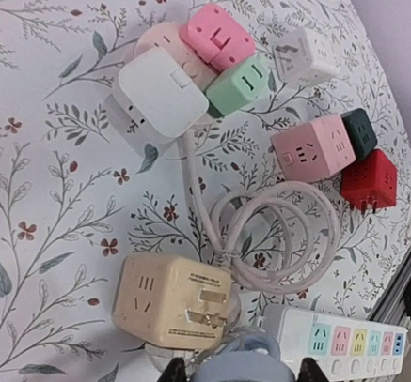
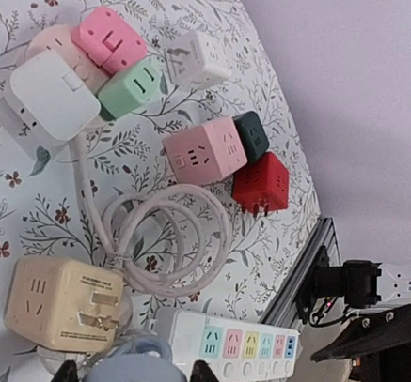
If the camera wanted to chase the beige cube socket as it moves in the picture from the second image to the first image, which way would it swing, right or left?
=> right
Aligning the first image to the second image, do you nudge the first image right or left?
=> left
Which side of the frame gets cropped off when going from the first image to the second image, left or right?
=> left
